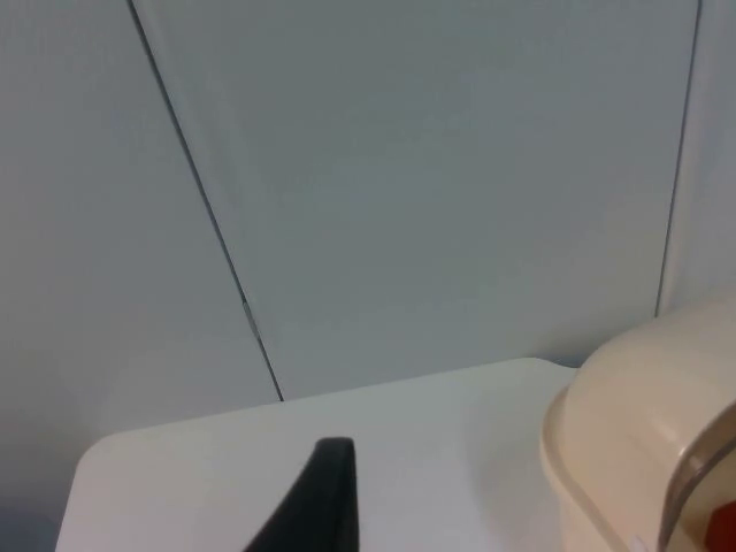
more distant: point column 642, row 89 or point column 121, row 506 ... Point column 121, row 506.
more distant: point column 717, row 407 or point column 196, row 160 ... Point column 196, row 160.
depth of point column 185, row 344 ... 67.8 centimeters.
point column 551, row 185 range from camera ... 60.6 centimeters.
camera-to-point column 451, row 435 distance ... 68.4 centimeters.
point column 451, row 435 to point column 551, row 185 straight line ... 25.5 centimeters.
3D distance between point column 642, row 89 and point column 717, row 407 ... 28.1 centimeters.
